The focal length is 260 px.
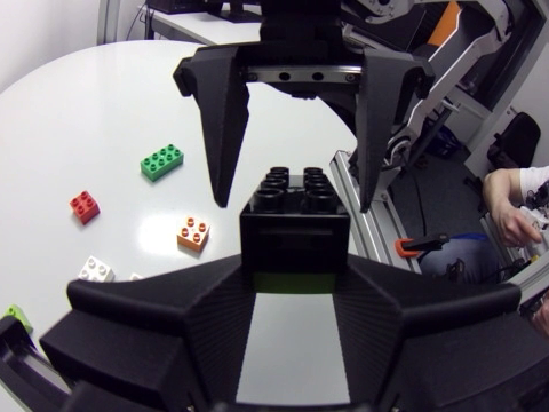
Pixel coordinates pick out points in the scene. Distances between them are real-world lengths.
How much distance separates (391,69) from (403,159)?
28.8cm

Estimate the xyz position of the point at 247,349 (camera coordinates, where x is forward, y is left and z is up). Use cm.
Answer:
(25.1, 3.1, -15.6)

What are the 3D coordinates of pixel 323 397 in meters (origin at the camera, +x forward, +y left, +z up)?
(0.232, -0.050, -0.218)

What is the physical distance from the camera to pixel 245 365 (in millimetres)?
239

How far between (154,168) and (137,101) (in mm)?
224

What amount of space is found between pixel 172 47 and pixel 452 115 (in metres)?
3.174

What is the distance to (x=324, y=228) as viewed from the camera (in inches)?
3.26

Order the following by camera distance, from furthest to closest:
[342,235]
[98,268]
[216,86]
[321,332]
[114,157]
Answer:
[114,157]
[321,332]
[98,268]
[216,86]
[342,235]

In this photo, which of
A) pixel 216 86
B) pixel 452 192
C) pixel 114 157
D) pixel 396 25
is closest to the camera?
pixel 216 86

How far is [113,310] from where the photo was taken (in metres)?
0.041

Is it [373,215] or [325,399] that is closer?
[325,399]

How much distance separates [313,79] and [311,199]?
89 mm

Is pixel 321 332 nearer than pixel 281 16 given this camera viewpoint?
No

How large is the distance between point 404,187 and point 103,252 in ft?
6.537

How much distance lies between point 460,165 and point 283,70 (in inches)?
130.91

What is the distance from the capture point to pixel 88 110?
392 millimetres

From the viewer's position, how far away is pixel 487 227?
53.5cm

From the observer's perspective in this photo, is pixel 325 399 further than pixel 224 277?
Yes

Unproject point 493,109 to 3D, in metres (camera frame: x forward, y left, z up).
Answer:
(2.433, -2.999, 1.274)

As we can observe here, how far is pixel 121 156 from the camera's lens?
35.7 cm

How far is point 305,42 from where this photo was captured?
0.124 meters

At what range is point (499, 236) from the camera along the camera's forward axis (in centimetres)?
48.5

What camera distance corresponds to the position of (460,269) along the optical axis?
0.305m
